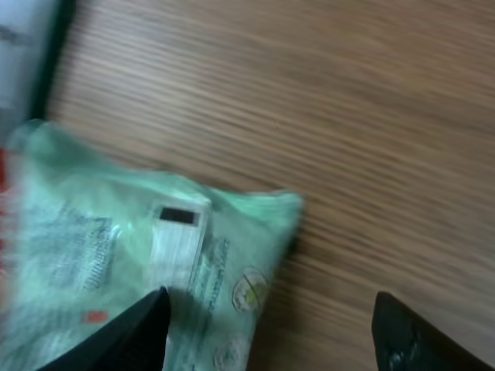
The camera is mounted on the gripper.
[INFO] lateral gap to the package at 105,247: 4.8 cm left
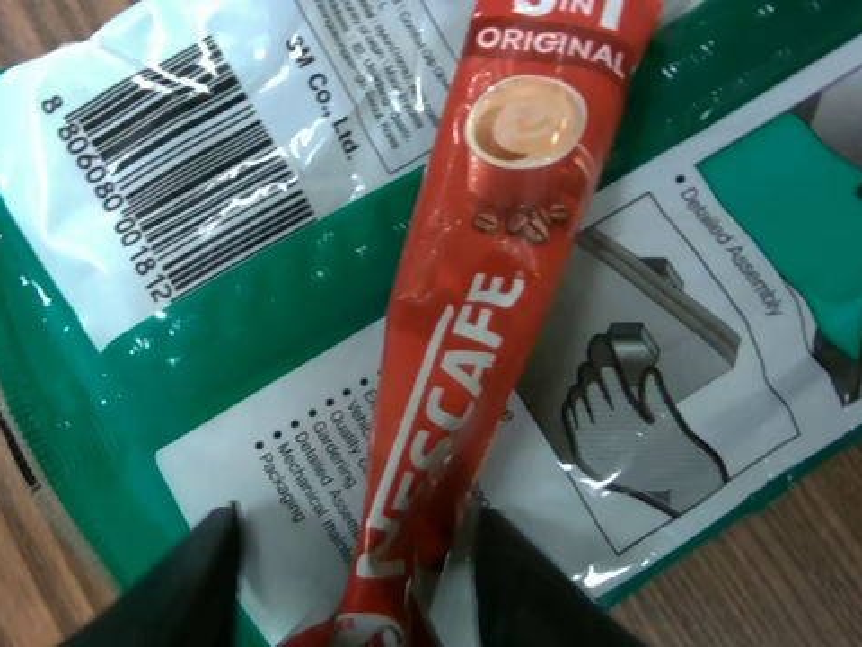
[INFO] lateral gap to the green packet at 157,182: 3.4 cm left
